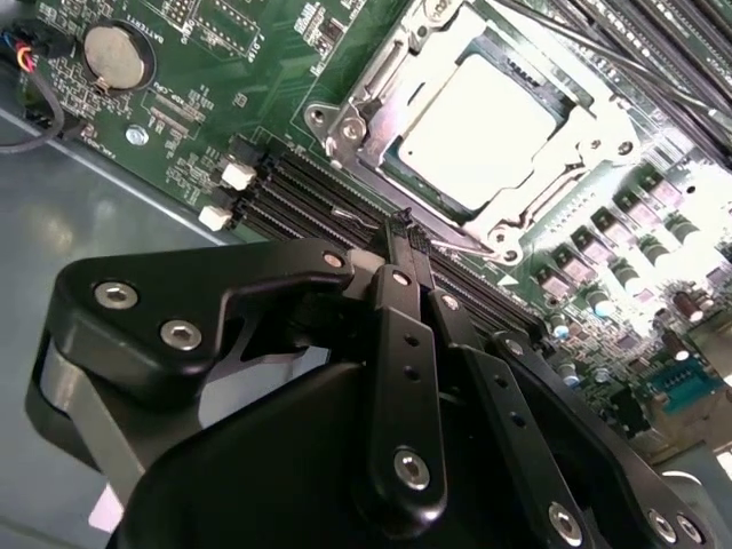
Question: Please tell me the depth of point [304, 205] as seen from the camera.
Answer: 177 mm.

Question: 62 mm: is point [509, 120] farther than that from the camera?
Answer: Yes.

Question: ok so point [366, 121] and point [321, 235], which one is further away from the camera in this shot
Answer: Point [321, 235].

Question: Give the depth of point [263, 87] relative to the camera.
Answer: 157 mm.

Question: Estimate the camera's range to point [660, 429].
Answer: 207 mm.

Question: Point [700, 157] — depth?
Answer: 159 mm.

